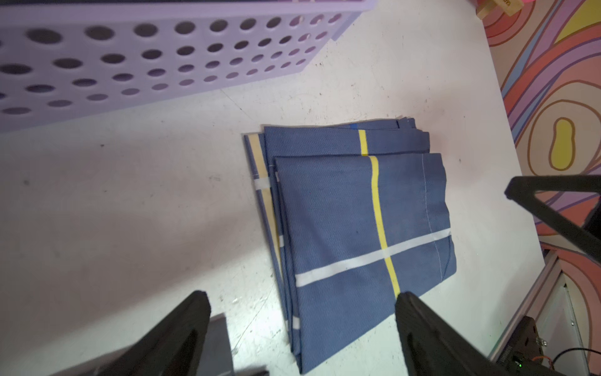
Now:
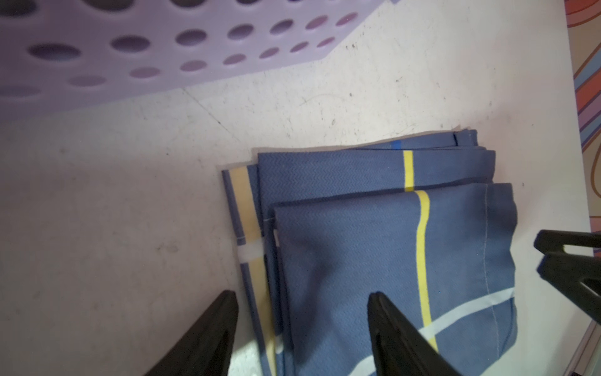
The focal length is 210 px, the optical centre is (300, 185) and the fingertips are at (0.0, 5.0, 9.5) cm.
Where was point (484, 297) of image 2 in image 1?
[428, 235]
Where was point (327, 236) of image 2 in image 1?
[309, 178]
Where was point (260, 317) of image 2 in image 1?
[270, 224]
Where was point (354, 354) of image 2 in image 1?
[331, 257]
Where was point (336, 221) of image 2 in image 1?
[314, 169]
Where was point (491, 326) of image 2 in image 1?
[434, 255]
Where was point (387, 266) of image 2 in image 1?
[351, 203]
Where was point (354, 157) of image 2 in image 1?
[324, 132]
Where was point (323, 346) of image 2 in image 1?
[310, 245]
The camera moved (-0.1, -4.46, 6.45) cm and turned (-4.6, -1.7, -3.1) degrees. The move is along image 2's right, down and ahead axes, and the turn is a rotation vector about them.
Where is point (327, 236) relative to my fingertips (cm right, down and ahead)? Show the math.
Same point in image 1: (309, 178)
Lens distortion: small
Without the rotation = (309, 178) rotated by (4.6, 1.7, 3.1) degrees = (316, 162)
Shift in y = 162 - 236 = -74 px
Pixels from centre = 162 - 185 = -23 px
Depth = (focal length * move down - pixels from centre * move ahead) / shift = (210 * (-4.46) - (-23) * 6.45) / (-74) = (-936.6 - (-148.35)) / (-74) = -788.25 / (-74) = 10.7 cm
Right of the camera ≈ 1.4 cm
Down from the camera ≈ 2.4 cm
Offset = (right, down, depth) - fingertips = (1.4, 2.4, 10.7) - (0.0, 5.0, 9.5) = (1.4, -2.6, 1.2) cm
Is that point where the fingertips would close? no
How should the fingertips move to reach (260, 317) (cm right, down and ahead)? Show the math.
Same point in image 1: (270, 224)
Lens distortion: small
Without the rotation = (270, 224) rotated by (4.6, 1.7, 3.1) degrees = (275, 205)
Shift in y = 205 - 317 = -112 px
Pixels from centre = 205 - 185 = 20 px
Depth = (focal length * move down - pixels from centre * move ahead) / shift = (210 * (-4.46) - 20 * 6.45) / (-112) = (-936.6 - 129) / (-112) = -1065.6 / (-112) = 9.5 cm
Right of the camera ≈ -1.8 cm
Down from the camera ≈ 5.6 cm
Offset = (right, down, depth) - fingertips = (-1.8, 5.6, 9.5) - (0.0, 5.0, 9.5) = (-1.8, 0.6, 0.0) cm
Is that point where the fingertips would close? yes
